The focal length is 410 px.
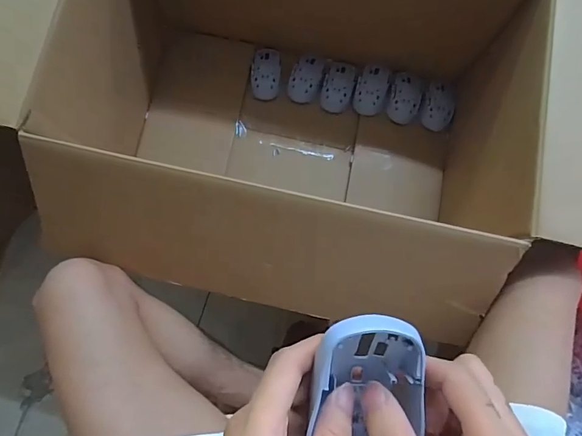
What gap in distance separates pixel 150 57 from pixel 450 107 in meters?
0.583

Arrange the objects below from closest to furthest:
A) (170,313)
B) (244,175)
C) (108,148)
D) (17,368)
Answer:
(170,313) < (108,148) < (244,175) < (17,368)

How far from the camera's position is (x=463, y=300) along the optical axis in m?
0.503

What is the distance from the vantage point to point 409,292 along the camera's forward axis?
50.1cm

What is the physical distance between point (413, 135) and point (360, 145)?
0.099 metres

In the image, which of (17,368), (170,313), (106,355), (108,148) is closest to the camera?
(106,355)

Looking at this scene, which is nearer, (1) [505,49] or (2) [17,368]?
(1) [505,49]

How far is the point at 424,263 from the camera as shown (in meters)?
0.487

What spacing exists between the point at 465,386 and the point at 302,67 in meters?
0.689

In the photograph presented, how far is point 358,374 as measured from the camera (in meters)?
0.242

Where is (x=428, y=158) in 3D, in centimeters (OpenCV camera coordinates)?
(25.7, -11.2, 76.9)

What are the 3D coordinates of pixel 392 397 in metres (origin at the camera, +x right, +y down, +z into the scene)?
(0.055, 0.097, 0.222)

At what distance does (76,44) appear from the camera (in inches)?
20.46

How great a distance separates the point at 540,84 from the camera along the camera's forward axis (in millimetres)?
490

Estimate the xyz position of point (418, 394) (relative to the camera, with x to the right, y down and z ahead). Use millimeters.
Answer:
(68, 95, 222)

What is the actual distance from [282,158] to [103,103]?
31.7cm

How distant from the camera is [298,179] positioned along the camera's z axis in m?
0.774

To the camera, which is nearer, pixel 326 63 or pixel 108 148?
pixel 108 148

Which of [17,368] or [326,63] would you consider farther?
[17,368]

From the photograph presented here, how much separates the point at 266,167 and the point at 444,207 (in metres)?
0.327

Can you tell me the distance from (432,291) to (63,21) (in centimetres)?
55.0

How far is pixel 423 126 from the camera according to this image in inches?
30.51

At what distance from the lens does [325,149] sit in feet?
2.568
